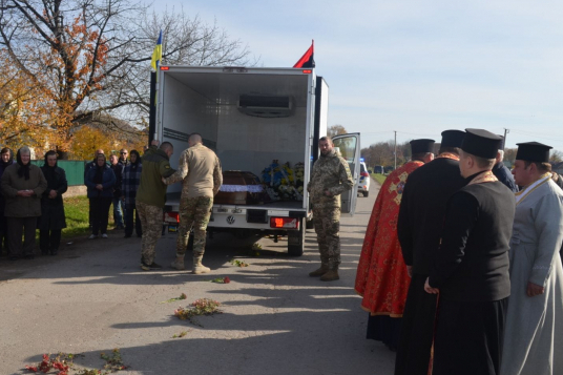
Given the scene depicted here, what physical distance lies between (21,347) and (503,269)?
4.18m

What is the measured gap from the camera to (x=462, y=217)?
11.1ft

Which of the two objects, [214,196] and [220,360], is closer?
[220,360]

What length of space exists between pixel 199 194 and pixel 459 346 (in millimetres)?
5405

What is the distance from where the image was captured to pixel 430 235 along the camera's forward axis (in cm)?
407

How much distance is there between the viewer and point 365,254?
559 cm

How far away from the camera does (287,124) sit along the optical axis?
12.6 m

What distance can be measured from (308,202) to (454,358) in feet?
19.6

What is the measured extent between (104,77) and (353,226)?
12.4 meters

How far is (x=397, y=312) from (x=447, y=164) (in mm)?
1534

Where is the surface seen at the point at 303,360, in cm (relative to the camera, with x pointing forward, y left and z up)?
(514, -19, -155)

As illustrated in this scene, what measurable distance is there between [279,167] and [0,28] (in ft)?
51.1

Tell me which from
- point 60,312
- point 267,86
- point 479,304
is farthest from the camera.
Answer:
point 267,86

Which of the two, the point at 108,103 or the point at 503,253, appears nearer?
the point at 503,253

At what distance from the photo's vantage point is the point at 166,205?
9179 mm

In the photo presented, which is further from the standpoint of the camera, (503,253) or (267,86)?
(267,86)

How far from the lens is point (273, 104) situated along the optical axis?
467 inches

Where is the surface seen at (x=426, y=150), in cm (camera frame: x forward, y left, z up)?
(547, -138, 35)

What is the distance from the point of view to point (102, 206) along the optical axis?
11791 millimetres

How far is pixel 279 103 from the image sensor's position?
11844 mm

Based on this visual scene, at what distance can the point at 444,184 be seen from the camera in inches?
165

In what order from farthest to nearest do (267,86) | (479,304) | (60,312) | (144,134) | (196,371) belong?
1. (144,134)
2. (267,86)
3. (60,312)
4. (196,371)
5. (479,304)

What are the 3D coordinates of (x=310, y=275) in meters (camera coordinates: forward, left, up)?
(8.74, -0.44, -1.34)
